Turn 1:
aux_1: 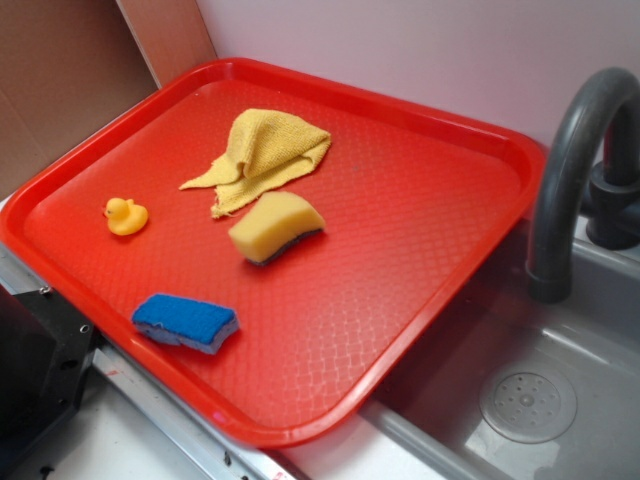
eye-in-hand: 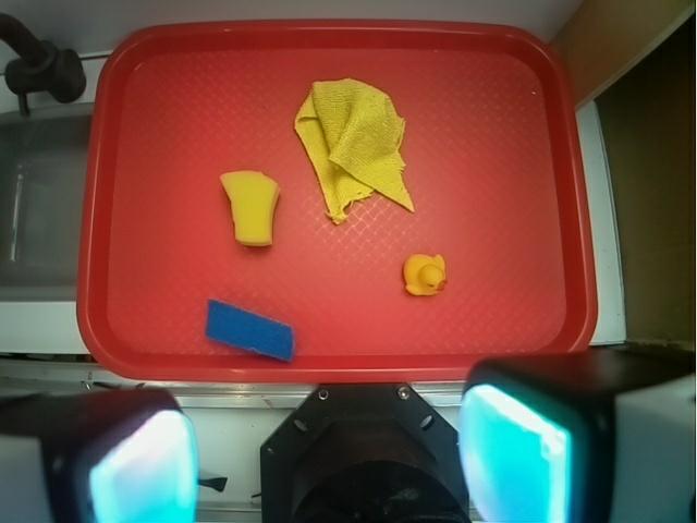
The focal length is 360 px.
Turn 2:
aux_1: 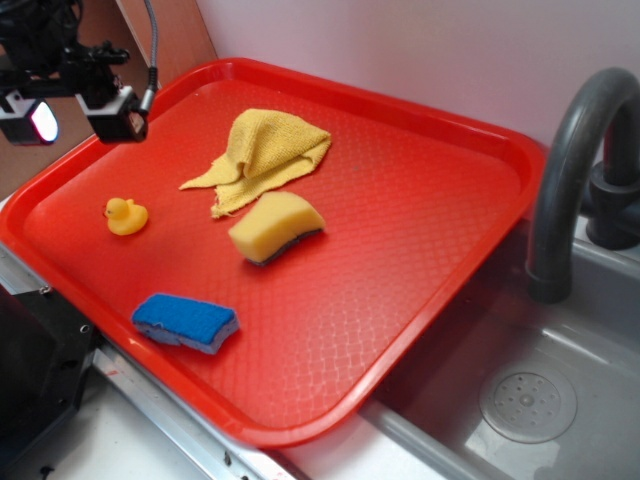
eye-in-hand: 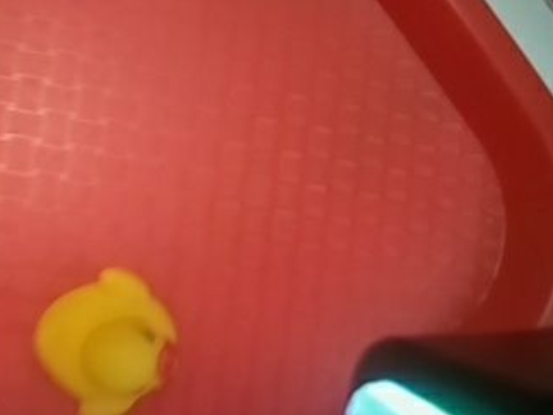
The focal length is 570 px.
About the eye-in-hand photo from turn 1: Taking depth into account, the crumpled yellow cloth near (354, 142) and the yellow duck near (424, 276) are 113 millimetres apart.
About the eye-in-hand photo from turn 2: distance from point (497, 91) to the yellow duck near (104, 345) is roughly 130 millimetres
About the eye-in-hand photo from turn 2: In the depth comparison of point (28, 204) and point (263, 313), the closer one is point (28, 204).
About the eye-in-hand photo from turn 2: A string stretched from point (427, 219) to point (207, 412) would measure 85 millimetres.
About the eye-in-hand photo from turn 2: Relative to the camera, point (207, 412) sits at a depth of 154 millimetres.
